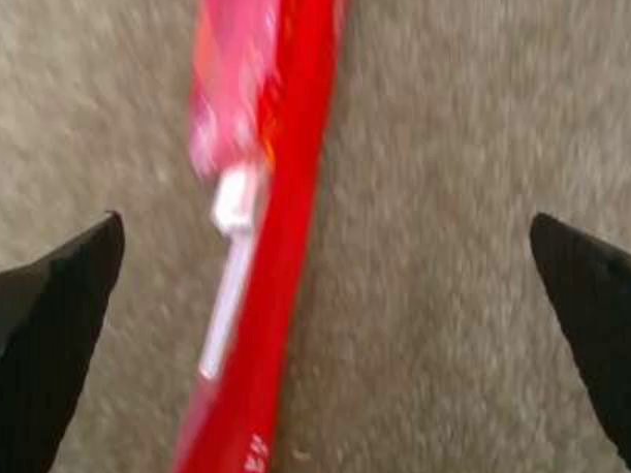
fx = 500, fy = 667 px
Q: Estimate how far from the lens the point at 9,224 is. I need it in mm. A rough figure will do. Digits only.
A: 185
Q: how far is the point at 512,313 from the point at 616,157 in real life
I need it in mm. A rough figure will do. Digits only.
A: 58
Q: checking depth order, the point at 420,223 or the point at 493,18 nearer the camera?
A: point at 420,223
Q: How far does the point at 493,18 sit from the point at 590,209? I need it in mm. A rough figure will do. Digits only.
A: 68
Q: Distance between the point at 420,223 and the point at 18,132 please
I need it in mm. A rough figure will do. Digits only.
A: 164
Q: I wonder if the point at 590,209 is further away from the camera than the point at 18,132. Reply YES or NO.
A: NO
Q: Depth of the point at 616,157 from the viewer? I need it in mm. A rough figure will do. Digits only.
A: 175
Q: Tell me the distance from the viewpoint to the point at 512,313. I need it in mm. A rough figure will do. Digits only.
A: 160
